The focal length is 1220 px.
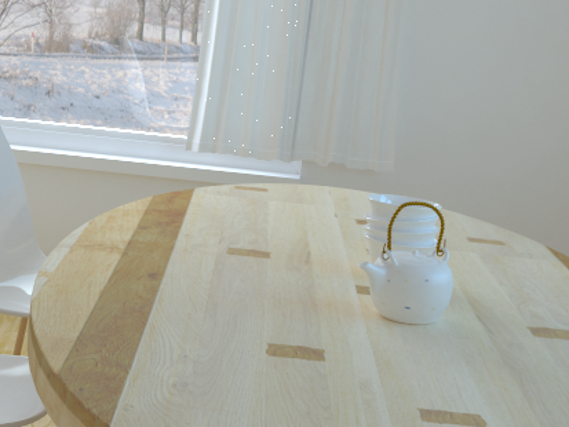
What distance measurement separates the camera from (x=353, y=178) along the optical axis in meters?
4.71

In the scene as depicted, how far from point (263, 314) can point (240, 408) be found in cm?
46

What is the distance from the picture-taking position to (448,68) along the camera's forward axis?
463 centimetres

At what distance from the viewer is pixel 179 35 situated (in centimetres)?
469

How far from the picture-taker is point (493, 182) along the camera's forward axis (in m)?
4.72

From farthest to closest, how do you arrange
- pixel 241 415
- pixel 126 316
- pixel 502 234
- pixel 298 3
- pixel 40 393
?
pixel 298 3, pixel 502 234, pixel 126 316, pixel 40 393, pixel 241 415

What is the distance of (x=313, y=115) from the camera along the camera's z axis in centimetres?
458

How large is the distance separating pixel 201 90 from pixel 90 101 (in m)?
0.47

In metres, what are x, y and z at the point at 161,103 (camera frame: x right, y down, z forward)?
(-0.48, -0.43, 4.74)

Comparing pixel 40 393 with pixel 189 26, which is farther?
pixel 189 26

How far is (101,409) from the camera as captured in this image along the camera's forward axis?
1.62 meters

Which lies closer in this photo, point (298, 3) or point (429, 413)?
point (429, 413)

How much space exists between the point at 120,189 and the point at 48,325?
110 inches

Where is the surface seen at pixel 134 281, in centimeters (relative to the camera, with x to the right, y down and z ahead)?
(-27, 12, 225)

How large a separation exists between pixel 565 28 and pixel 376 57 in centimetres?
74

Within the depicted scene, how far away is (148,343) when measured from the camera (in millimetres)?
1907

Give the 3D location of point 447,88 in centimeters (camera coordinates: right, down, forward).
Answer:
(62, -48, 465)

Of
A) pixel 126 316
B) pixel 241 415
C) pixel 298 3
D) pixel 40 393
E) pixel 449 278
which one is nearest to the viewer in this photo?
pixel 241 415

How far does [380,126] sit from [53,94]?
128 cm

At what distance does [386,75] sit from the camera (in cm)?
455

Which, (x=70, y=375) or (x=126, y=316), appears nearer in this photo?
(x=70, y=375)

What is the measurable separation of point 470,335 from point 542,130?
105 inches

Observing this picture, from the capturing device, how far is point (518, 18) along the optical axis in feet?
15.1
